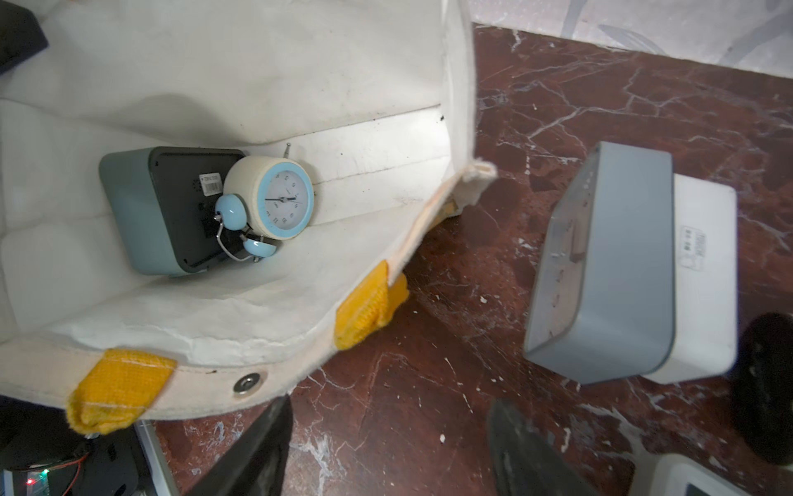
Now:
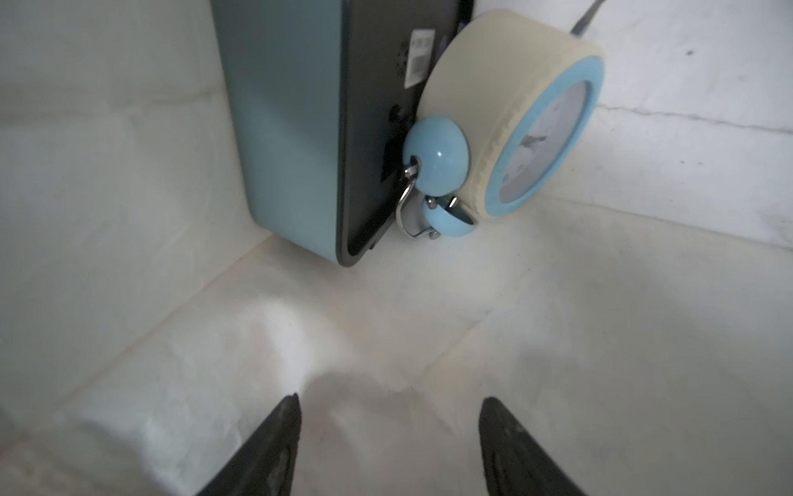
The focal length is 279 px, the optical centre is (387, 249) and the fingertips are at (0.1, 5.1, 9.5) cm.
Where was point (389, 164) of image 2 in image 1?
[209, 230]
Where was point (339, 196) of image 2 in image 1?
[172, 243]
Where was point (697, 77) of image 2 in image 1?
[349, 161]
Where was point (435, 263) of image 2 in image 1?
[266, 271]
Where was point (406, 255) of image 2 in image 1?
[248, 275]
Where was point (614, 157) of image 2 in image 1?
[339, 199]
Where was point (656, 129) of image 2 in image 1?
[348, 183]
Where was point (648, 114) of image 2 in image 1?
[342, 178]
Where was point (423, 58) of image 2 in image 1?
[214, 183]
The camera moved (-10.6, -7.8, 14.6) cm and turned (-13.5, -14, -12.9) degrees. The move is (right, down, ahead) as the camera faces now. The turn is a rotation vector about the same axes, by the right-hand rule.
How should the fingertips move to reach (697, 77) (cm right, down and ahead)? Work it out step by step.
Match in image 1: (349, 161)
Lens distortion: small
Without the rotation = (349, 161) rotated by (13.5, 14, 12.9) degrees = (448, 82)
Shift in x = 448 - 697 = -249 px
Pixels from centre = 448 - 387 = 61 px
Depth = (focal length * move right - pixels from centre * move ahead) / shift = (279 * (-10.6) - 61 * 14.6) / (-249) = (-2957.4 - 890.6) / (-249) = -3848 / (-249) = 15.5 cm
Right of the camera ≈ 17.3 cm
Down from the camera ≈ -8.9 cm
Offset = (right, down, depth) - fingertips = (17.3, -8.9, 15.5) - (0.1, 5.1, 9.5) = (17.2, -14.0, 6.0) cm
Between the fingers? no
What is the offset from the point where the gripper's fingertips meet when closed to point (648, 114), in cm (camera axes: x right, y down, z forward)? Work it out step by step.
Match in image 1: (342, 178)
Lens distortion: small
Without the rotation = (342, 178) rotated by (13.5, 14, 12.9) degrees = (436, 101)
Shift in x = 436 - 648 = -212 px
Pixels from centre = 436 - 387 = 49 px
Depth = (focal length * move right - pixels from centre * move ahead) / shift = (279 * (-10.6) - 49 * 14.6) / (-212) = (-2957.4 - 715.4) / (-212) = -3672.8 / (-212) = 17.3 cm
Right of the camera ≈ 16.2 cm
Down from the camera ≈ -7.8 cm
Offset = (right, down, depth) - fingertips = (16.2, -7.8, 17.3) - (0.1, 5.1, 9.5) = (16.1, -12.9, 7.8) cm
Between the fingers? no
